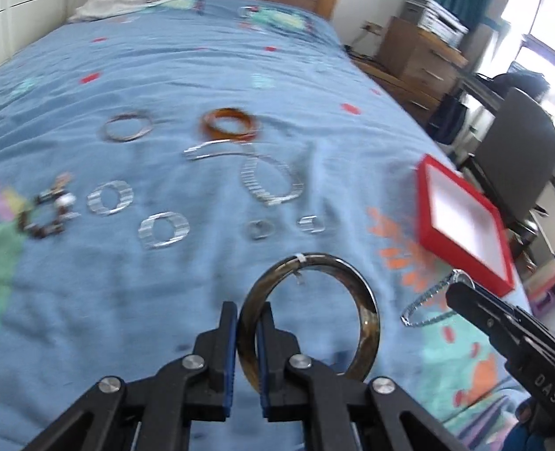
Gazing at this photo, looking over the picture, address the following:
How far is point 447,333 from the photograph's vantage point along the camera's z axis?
253 mm

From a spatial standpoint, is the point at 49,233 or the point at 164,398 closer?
the point at 164,398

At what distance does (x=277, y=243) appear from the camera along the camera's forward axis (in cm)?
26.3

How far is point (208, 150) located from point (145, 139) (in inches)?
3.33

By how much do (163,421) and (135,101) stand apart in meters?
0.429

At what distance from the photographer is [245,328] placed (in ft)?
0.354

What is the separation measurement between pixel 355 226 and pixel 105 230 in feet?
0.872

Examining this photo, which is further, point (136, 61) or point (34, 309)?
point (136, 61)

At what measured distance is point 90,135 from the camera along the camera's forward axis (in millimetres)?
281

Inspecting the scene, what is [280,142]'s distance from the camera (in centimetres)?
37.2

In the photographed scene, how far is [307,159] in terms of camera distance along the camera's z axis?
35.7cm

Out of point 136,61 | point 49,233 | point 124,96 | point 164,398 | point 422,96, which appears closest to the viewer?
point 164,398

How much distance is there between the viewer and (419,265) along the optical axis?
30.7 cm

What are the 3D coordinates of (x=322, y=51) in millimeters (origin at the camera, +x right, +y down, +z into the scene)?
(212, -745, 979)

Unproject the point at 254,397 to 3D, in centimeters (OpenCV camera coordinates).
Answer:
(-1.4, 12.9, 17.5)

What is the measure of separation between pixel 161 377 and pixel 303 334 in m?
0.167

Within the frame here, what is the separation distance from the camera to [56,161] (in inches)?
9.45

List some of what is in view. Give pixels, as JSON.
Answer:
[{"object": "beaded bracelet", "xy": [48, 215]}, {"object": "dark brown bangle", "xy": [366, 316]}, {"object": "chair", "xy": [516, 162]}]
